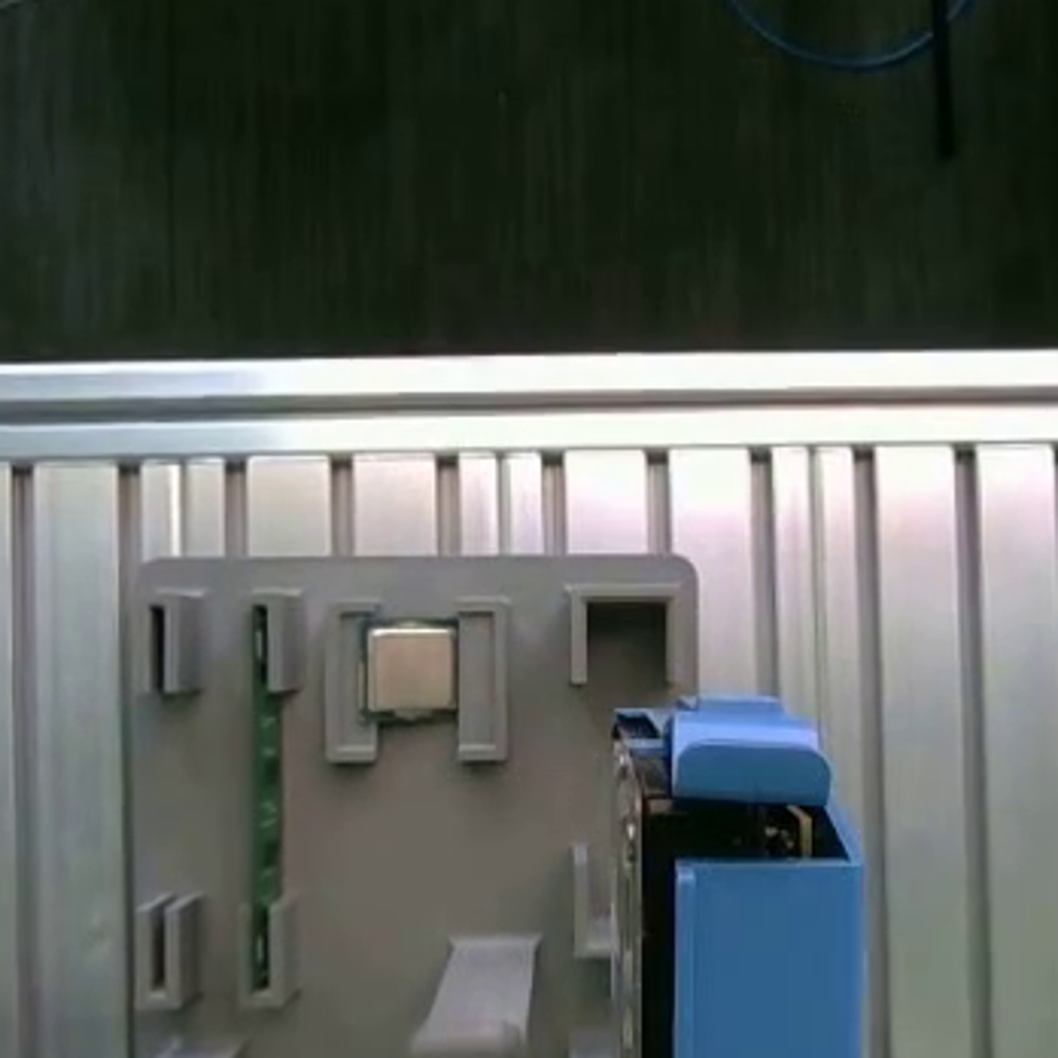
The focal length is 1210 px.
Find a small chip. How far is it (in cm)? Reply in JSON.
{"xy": [411, 673], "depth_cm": 43.3}
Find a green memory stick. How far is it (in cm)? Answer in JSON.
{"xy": [262, 761], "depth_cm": 42.3}
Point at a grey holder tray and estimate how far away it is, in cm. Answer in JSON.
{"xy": [399, 883], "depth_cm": 44.1}
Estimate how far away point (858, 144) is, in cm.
128.6
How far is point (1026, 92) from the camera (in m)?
1.298
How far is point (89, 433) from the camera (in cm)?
44.4
